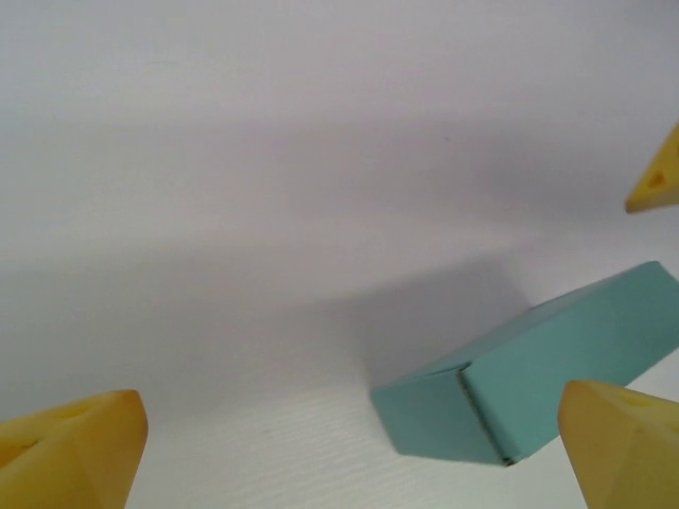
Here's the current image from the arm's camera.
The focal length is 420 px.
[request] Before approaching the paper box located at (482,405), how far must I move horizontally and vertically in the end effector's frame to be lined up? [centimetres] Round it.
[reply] 5 centimetres to the right and 5 centimetres down
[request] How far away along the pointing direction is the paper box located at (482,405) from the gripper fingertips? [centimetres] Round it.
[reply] 5 centimetres
